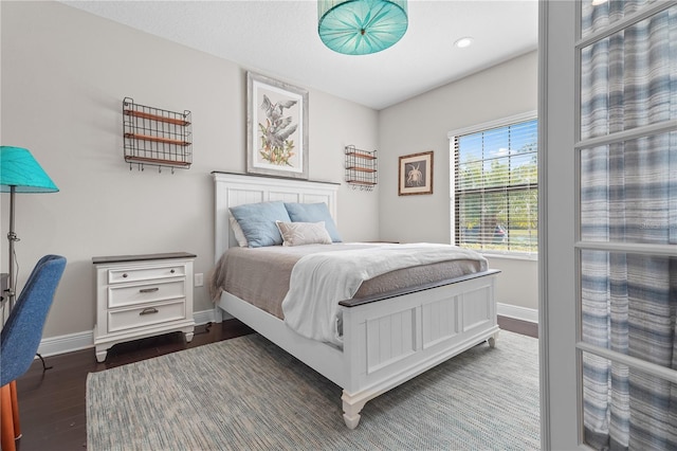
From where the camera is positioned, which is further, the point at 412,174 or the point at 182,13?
the point at 412,174

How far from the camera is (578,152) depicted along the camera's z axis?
0.85 metres

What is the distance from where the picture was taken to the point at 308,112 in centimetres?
394

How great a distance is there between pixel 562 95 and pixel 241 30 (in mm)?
2847

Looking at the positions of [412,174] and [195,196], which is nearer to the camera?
[195,196]

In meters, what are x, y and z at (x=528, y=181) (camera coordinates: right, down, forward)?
(1.99, -0.46, 3.20)

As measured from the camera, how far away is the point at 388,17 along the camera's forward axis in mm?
1948

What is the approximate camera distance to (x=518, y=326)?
297 cm

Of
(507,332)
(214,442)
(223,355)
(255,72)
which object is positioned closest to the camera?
(214,442)

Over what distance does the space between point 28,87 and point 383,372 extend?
326cm

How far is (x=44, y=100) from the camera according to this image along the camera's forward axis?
2383 mm

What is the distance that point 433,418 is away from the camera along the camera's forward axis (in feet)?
5.15

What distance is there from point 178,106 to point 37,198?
54.0 inches

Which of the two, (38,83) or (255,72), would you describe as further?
(255,72)

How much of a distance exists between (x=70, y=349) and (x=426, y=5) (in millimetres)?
3998

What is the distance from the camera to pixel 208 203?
3.18 metres

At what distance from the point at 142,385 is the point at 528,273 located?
3.47 metres

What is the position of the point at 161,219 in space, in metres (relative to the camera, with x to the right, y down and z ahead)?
(-1.67, -0.05, 2.88)

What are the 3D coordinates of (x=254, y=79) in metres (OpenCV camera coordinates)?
(-0.95, -1.64, 3.45)

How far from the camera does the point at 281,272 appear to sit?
2062 millimetres

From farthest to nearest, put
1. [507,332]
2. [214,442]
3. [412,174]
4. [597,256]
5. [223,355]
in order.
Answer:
[412,174] → [507,332] → [223,355] → [214,442] → [597,256]

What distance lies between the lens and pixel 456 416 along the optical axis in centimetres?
159

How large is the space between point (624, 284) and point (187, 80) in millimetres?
3567
